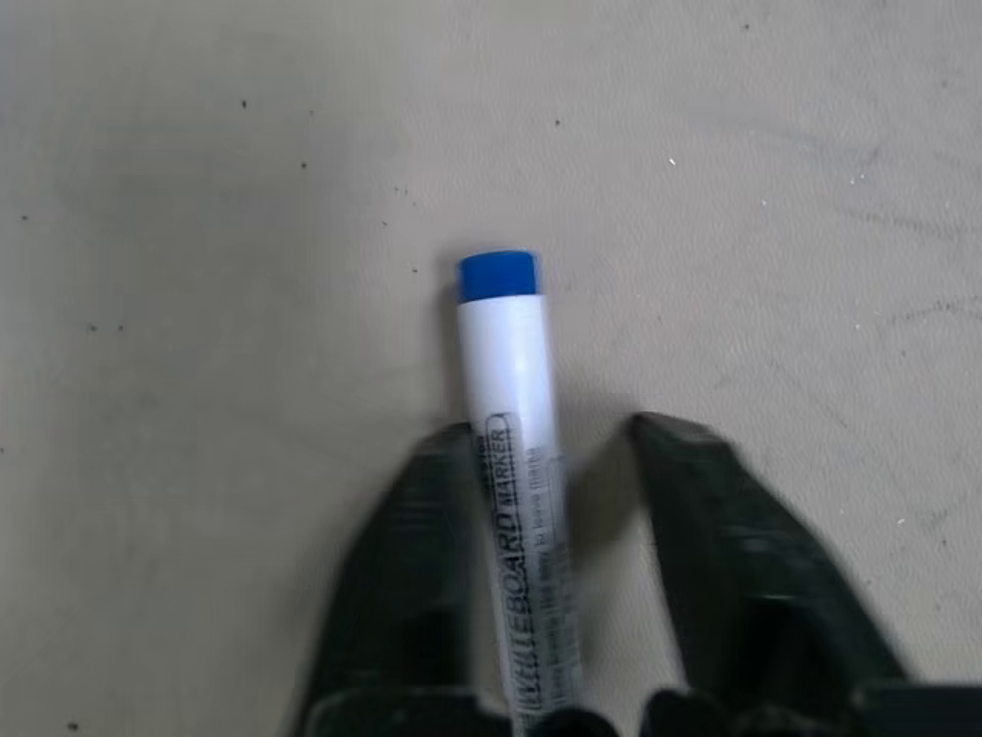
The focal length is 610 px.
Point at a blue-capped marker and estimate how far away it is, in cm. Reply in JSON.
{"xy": [507, 361], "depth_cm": 9.4}
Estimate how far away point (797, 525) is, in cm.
7.0
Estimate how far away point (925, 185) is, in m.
0.103
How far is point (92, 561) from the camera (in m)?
0.108
